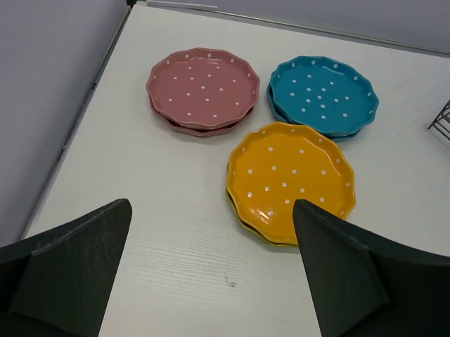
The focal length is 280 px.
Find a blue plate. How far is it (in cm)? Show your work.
Location: (320, 94)
Endpoints: (273, 76), (375, 114)
Span in the image = sqrt((375 - 273)**2 + (114 - 76)**2) = 109 px
Actual span ~ 18.8 cm
Distance from the camera = focal length * actual span / span in the image = 280 * 18.8 / 109 = 48.3 cm
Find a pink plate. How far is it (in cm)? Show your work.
Location: (204, 89)
Endpoints: (147, 84), (258, 93)
Span in the image = sqrt((258 - 147)**2 + (93 - 84)**2) = 111 px
Actual span ~ 18.7 cm
Distance from the camera = focal length * actual span / span in the image = 280 * 18.7 / 111 = 47.2 cm
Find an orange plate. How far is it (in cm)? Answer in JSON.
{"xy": [285, 163], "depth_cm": 42.6}
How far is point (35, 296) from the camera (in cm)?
7.3
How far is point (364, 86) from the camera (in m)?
0.509
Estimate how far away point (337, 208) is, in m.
0.402
